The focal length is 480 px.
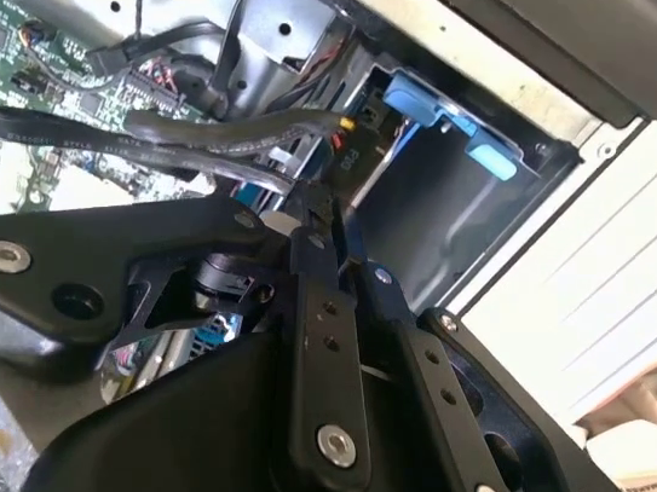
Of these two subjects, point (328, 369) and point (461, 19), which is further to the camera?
point (461, 19)

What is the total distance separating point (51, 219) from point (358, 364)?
0.187 ft

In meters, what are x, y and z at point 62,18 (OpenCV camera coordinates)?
(-0.153, -0.131, 0.262)

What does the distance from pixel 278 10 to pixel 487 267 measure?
12.5 centimetres

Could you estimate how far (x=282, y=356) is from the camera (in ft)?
0.268

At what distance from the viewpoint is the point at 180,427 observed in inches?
2.50

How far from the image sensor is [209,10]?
0.183 meters

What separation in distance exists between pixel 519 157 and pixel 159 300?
4.70 inches

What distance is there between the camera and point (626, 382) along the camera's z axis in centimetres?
42.8

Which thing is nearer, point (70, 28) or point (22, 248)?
point (22, 248)

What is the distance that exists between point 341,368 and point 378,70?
3.97 inches

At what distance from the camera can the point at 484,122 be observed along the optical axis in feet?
0.493

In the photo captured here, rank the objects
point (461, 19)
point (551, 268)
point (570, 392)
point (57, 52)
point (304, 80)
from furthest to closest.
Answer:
point (570, 392), point (551, 268), point (57, 52), point (304, 80), point (461, 19)

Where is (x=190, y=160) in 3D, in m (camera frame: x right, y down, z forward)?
(-0.049, -0.031, 0.168)

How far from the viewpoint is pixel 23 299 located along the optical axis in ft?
0.204

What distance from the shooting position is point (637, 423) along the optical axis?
0.629 m

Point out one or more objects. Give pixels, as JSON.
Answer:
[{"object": "flat black disk wire", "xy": [161, 132]}]

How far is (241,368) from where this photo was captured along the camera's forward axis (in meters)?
0.078
